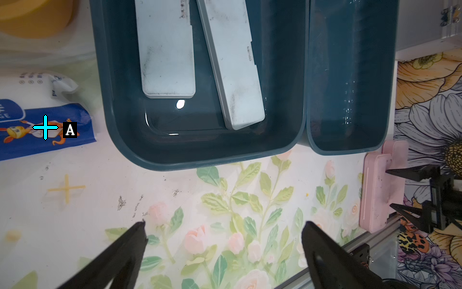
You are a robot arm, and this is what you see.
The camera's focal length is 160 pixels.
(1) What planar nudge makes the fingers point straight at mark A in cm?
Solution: Left by 18 cm, up by 2 cm
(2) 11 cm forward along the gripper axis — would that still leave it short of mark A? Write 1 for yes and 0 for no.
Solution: 0
